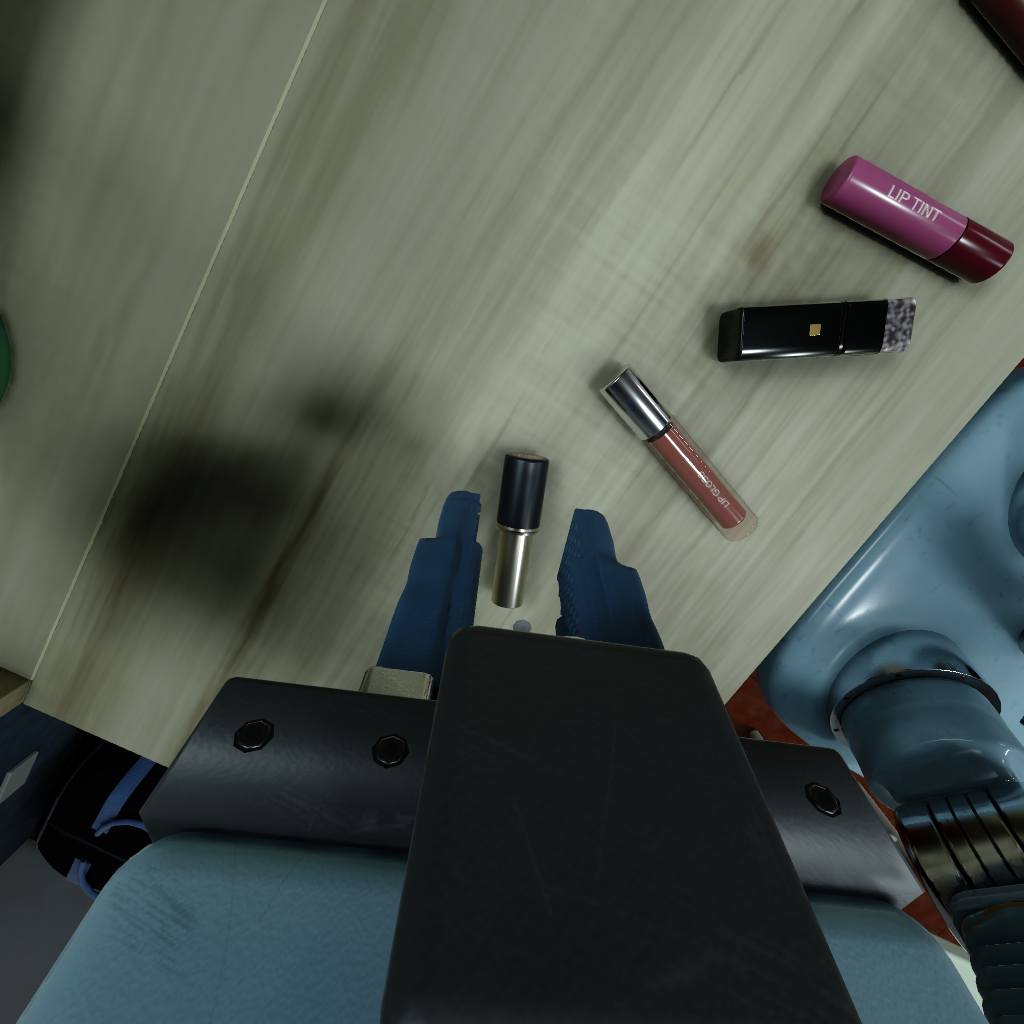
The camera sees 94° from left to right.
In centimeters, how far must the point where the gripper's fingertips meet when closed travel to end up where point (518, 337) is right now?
8.8

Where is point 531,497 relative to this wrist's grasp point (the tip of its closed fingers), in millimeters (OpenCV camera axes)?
(5, -14, 36)

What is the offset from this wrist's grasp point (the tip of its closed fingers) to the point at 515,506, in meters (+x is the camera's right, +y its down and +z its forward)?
(-0.002, -0.010, 0.036)

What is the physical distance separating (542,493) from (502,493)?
1.7cm

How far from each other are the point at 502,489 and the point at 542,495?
0.02 meters

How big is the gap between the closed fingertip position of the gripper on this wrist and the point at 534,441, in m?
0.06

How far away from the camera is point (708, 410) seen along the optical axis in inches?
8.05

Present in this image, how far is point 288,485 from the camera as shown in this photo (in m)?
0.21

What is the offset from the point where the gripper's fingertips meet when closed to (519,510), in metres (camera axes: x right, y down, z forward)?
(0.000, -0.009, 0.037)

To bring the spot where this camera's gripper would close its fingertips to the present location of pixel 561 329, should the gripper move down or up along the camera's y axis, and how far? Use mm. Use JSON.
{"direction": "up", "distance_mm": 83}

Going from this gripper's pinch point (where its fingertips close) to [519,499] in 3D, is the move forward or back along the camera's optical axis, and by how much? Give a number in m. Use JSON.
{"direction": "forward", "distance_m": 0.035}

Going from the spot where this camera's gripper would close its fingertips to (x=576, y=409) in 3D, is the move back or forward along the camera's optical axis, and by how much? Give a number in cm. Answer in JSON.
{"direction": "forward", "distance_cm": 4.5}

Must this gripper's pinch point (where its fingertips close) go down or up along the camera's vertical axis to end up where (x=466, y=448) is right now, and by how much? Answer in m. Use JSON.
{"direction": "up", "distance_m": 0.036}

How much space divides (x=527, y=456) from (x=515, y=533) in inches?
1.28

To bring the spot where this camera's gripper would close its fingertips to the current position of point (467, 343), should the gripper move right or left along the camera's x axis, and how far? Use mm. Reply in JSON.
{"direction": "left", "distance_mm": 21}

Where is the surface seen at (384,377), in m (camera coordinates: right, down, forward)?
(-0.053, -0.056, 0.198)

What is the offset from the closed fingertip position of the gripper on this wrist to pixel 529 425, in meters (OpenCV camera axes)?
(0.005, -0.045, 0.046)

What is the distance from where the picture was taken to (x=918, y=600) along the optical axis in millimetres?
524

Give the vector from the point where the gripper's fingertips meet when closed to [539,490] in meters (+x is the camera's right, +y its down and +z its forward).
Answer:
(0.008, -0.017, 0.037)

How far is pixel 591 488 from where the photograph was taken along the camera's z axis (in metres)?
0.21
